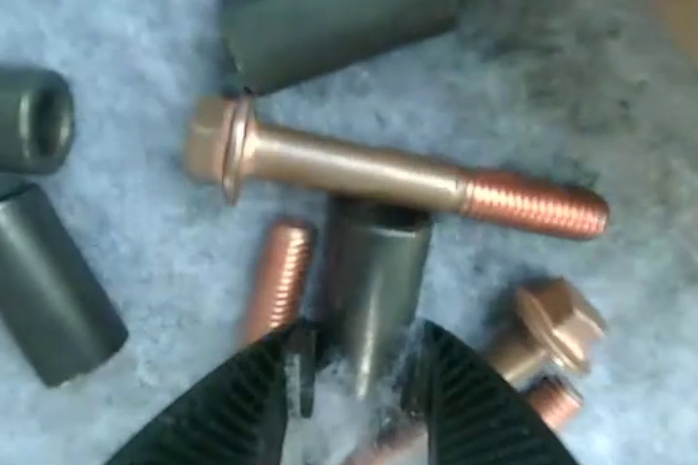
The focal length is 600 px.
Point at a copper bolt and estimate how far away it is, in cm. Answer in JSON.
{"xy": [233, 148], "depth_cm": 9.9}
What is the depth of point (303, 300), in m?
0.120
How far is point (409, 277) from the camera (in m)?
0.106
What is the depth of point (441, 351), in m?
0.114
